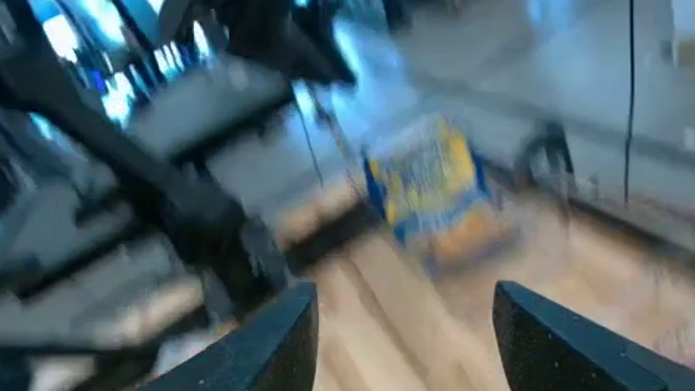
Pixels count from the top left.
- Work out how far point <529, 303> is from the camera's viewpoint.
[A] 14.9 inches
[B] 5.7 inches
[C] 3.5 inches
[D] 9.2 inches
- [C]
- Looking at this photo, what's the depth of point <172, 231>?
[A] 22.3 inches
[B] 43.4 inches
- [A]
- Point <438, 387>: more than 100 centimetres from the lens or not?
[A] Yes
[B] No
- [B]
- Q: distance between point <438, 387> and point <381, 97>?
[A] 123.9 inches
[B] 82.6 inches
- [A]
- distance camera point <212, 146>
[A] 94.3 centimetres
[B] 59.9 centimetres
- [A]
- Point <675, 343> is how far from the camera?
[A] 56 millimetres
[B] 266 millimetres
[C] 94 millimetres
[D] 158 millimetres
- [B]
